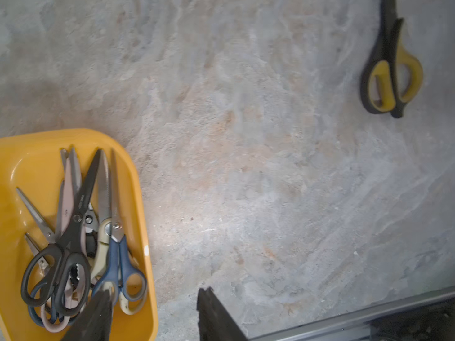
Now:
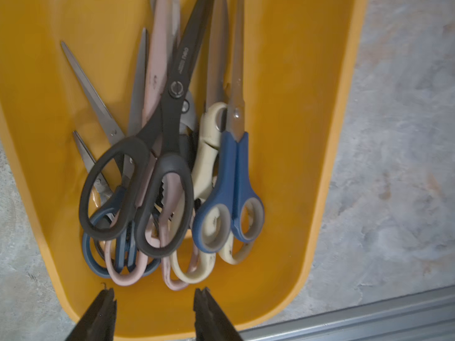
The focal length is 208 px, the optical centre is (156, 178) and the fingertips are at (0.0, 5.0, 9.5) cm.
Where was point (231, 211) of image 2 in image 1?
[117, 284]
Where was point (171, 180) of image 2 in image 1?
[79, 266]
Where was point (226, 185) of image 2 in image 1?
[112, 268]
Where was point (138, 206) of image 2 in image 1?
[55, 285]
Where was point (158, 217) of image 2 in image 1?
[76, 286]
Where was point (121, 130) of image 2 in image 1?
[53, 232]
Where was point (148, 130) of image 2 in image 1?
[63, 239]
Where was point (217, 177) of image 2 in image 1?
[108, 262]
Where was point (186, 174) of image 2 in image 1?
[85, 264]
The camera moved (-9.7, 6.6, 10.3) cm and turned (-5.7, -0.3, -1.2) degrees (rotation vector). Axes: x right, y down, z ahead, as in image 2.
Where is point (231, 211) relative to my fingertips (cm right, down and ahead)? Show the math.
Match in image 1: (117, 284)
Lens distortion: small
Corrected for the turn = (117, 284) rotated by (5.7, 0.3, 1.2) degrees = (118, 258)
Shift in x = 118 − 231 = -113 px
Pixels from centre = 118 − 156 = -38 px
Depth = (focal length × move right − pixels from centre × move ahead) / shift = (208 × (-9.7) − (-38) × 10.3) / (-113) = (-2017.6 − (-391.4)) / (-113) = -1626.2 / (-113) = 14.4 cm
Right of the camera = (x − centre x) × depth / focal length = (231 − 156) × 14.4 / 208 = 5.2 cm
Down from the camera = (y − centre y) × depth / focal length = (211 − 178) × 14.4 / 208 = 2.3 cm
From the fingertips = (right, down, depth) − fingertips = (5.2, 2.3, 14.4) − (0.0, 5.0, 9.5) = (5.2, -2.7, 4.9) cm
Between the fingers? no
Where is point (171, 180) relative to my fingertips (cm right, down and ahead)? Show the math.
Match in image 1: (79, 266)
Lens distortion: small
Corrected for the turn = (79, 266) rotated by (5.7, 0.3, 1.2) degrees = (81, 241)
Shift in x = 81 − 171 = -90 px
Pixels from centre = 81 − 156 = -75 px
Depth = (focal length × move right − pixels from centre × move ahead) / shift = (208 × (-9.7) − (-75) × 10.3) / (-90) = (-2017.6 − (-772.5)) / (-90) = -1245.1 / (-90) = 13.8 cm
Right of the camera = (x − centre x) × depth / focal length = (171 − 156) × 13.8 / 208 = 1.0 cm
Down from the camera = (y − centre y) × depth / focal length = (180 − 178) × 13.8 / 208 = 0.1 cm
From the fingertips = (right, down, depth) − fingertips = (1.0, 0.1, 13.8) − (0.0, 5.0, 9.5) = (1.0, -4.9, 4.3) cm
Between the fingers? no
